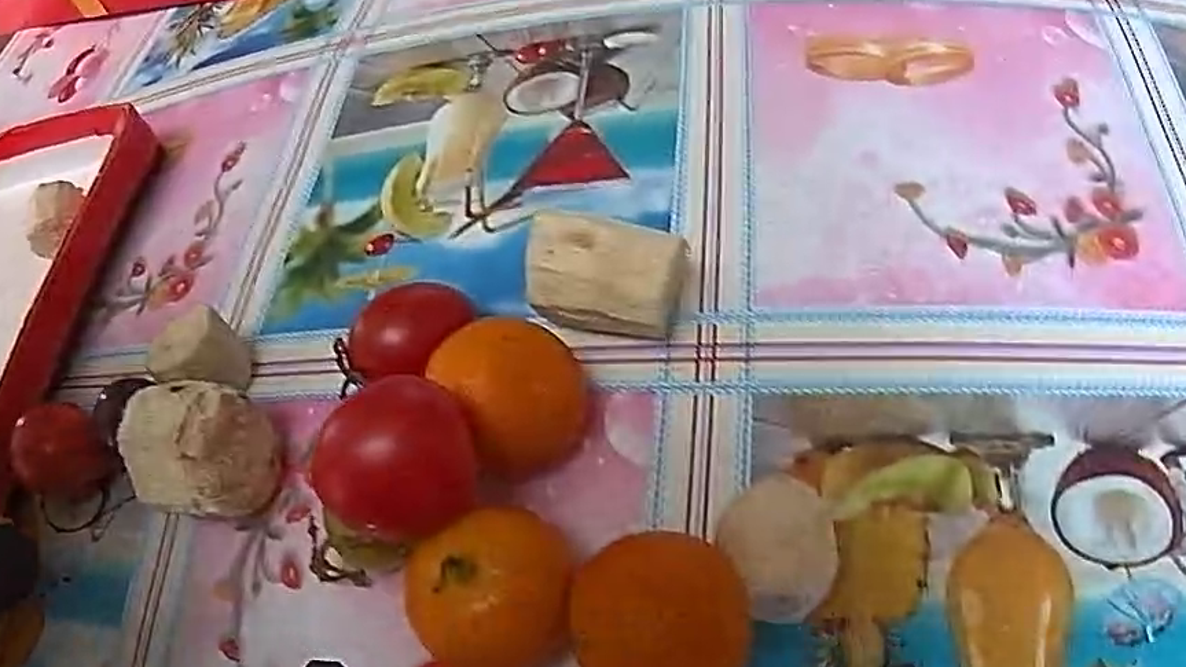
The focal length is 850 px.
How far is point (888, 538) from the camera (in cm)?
17.6
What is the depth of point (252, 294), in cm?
24.9
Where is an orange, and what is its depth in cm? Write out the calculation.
Pixel: (661, 625)
Opposite edges: (572, 642), (749, 609)
Span in pixels = √((749 − 572)² + (642 − 609)²) = 180 px
Physical span ≈ 3.3 cm
Distance = focal length × physical span / span in pixels = 850 × 3.3 / 180 = 15.6 cm
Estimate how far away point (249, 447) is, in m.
0.202
